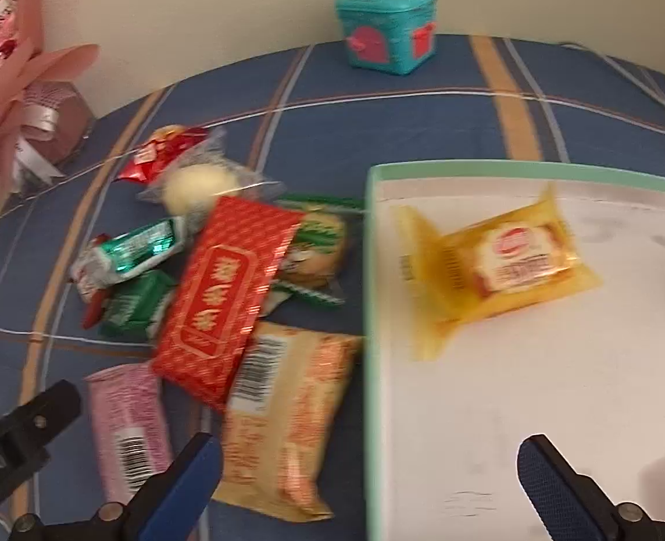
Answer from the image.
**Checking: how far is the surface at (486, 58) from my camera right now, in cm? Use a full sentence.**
The distance between the lens and the surface at (486, 58) is 30.2cm.

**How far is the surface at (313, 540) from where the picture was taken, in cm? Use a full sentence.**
The surface at (313, 540) lies at roughly 14.0cm from the camera.

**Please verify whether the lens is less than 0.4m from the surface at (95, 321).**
yep

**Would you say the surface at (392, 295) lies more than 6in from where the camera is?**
yep

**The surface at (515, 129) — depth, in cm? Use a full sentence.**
The surface at (515, 129) sits 23.7cm from the camera.

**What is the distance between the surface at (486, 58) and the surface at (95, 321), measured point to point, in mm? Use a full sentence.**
Between the surface at (486, 58) and the surface at (95, 321), the distance is 428mm.

